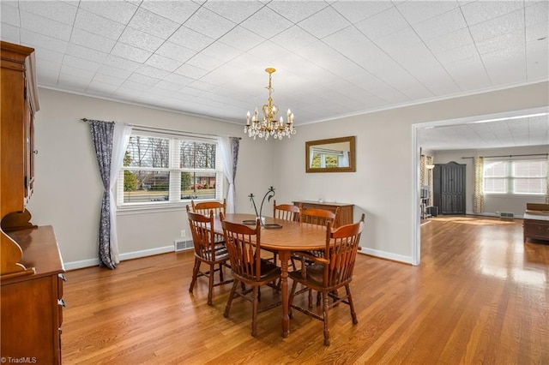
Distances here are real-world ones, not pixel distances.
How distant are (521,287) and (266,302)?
122 inches

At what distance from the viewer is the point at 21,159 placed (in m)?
1.36

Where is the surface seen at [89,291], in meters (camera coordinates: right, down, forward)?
(-2.11, 1.25, 3.05)

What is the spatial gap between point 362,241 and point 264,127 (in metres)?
2.95

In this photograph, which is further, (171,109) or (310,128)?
(310,128)

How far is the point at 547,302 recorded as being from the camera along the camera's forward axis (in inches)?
112

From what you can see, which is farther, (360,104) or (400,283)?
(360,104)

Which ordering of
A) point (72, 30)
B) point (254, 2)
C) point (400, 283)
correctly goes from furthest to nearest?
1. point (400, 283)
2. point (72, 30)
3. point (254, 2)

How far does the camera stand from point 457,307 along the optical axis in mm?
2744

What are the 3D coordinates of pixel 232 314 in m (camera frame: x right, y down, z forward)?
(-0.40, 1.28, 2.58)

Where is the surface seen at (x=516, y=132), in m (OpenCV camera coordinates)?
(5.83, -1.21, 6.45)

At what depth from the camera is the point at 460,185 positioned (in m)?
10.2

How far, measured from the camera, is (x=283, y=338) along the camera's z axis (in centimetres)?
219

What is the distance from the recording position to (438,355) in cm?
201

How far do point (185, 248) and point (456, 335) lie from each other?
4020mm

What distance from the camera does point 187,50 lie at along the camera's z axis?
2502mm

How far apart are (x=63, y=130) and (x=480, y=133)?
847cm

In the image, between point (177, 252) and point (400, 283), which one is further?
point (177, 252)

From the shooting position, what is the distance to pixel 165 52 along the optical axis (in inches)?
100

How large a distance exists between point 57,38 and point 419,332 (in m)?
4.00

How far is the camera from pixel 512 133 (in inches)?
258

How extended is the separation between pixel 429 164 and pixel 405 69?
27.7ft

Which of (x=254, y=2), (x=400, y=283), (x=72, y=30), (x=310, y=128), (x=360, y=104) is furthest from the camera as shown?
(x=310, y=128)
